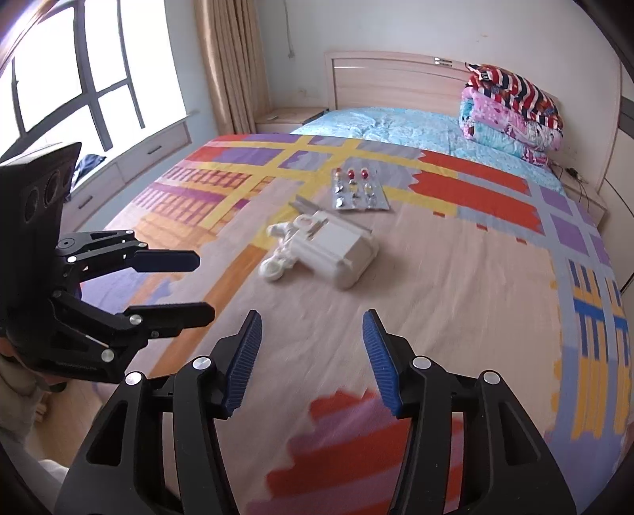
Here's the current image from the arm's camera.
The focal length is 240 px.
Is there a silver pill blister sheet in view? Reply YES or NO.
YES
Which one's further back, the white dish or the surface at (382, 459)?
no white dish visible
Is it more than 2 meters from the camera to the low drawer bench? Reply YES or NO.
NO
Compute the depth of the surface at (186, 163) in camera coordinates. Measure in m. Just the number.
0.411
